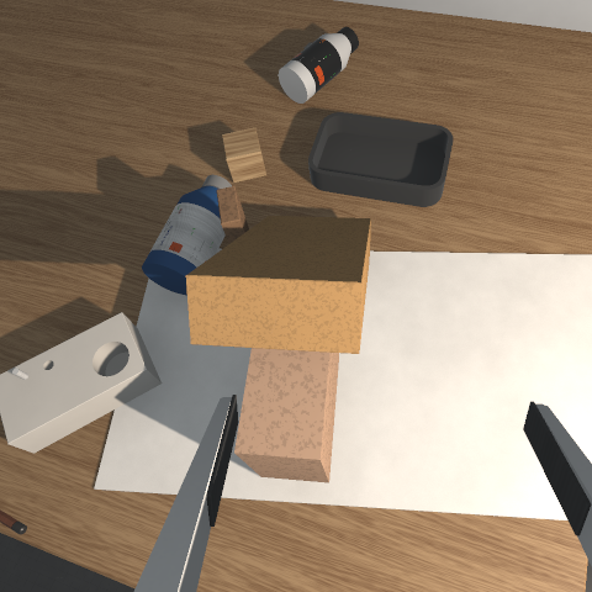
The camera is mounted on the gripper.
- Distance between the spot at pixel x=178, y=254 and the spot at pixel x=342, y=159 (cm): 22
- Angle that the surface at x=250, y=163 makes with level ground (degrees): 90
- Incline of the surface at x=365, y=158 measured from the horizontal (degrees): 0
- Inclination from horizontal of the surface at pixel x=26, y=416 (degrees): 0
